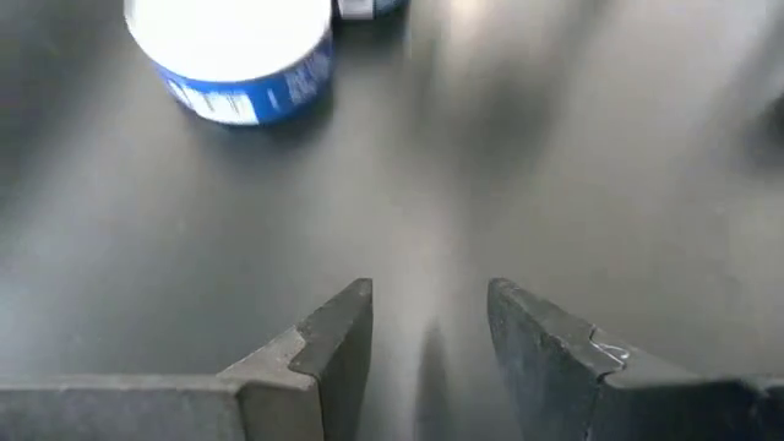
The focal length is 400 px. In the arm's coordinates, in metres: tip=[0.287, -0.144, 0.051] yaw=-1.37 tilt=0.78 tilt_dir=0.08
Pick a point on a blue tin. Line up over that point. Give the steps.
Blue tin: at (234, 55)
Spot straight below the gripper: (403, 328)
Error right in the image ≈ -0.076 m
Error up in the image ≈ 0.104 m
Image right, in the arm's axes = (cos(yaw), sin(yaw)) = (cos(-1.37), sin(-1.37)) = (0.199, -0.980)
Image up, in the arm's axes = (-sin(yaw), cos(yaw)) = (0.980, 0.199)
Move = error right × image right + error up × image up = -0.076 × (0.199, -0.980) + 0.104 × (0.980, 0.199) = (0.087, 0.095) m
Goal = tip + move = (0.287, -0.144) + (0.087, 0.095) = (0.374, -0.049) m
Length of the move = √(0.087² + 0.095²) = 0.129 m
Lined up before the move (within 0.02 m)? 0.129 ≥ 0.02, so no
